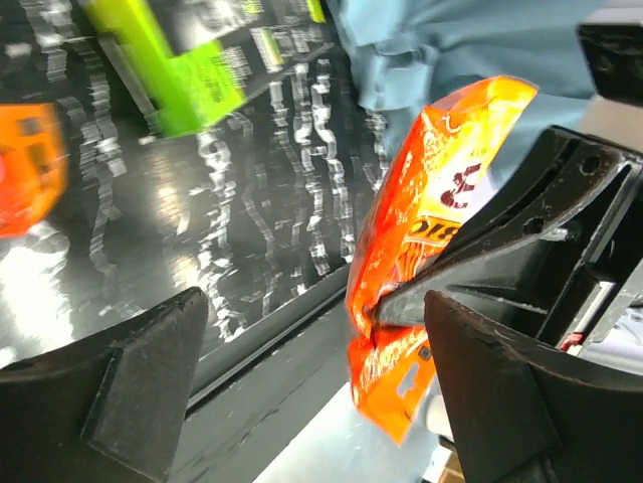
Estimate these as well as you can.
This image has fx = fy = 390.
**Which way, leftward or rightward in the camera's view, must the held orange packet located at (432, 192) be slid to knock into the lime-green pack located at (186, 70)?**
leftward

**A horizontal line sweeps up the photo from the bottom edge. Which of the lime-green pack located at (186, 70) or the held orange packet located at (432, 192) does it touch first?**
the held orange packet

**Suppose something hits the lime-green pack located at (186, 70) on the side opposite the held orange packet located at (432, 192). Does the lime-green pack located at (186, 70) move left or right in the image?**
right

